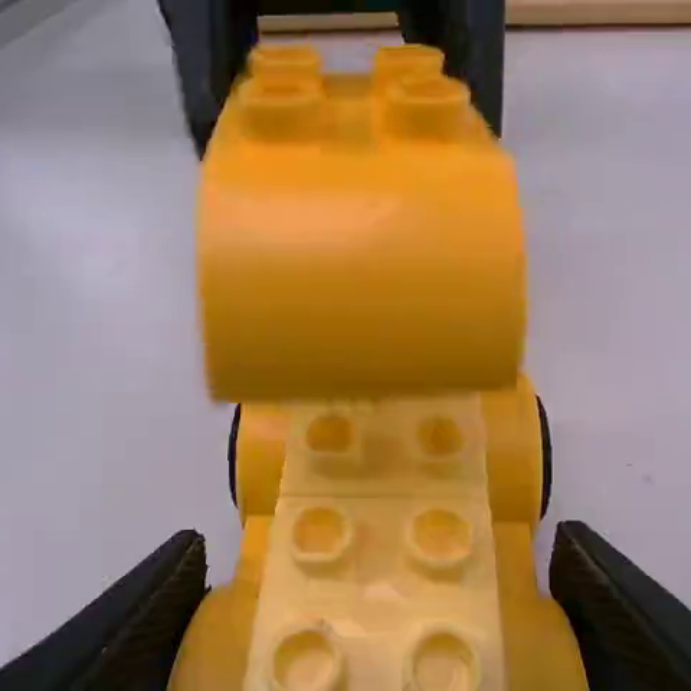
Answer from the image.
Figure out the distance from the fingertips to the block near (x=380, y=586). I need it in centimetres. Number only.

2.3

